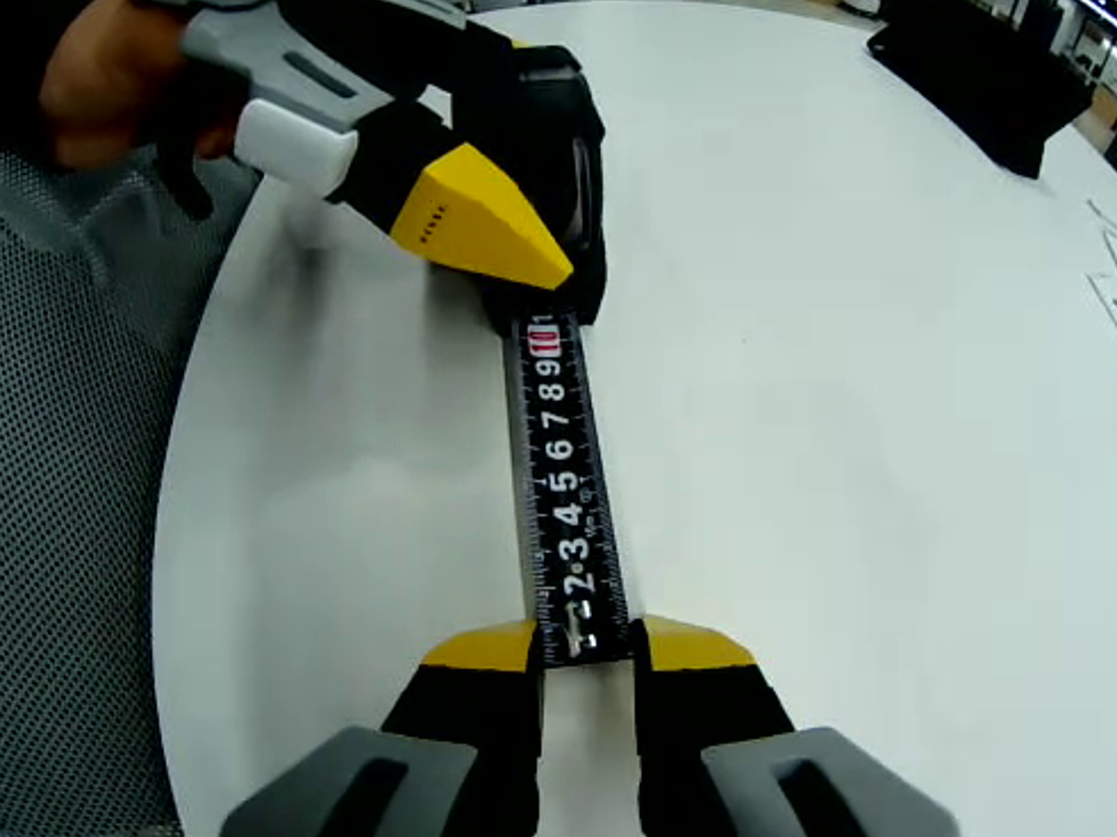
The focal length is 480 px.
Can the hand, opened 1 centimetre, get around the tape measure near (572, 565)?
A. No B. Yes
-> A.
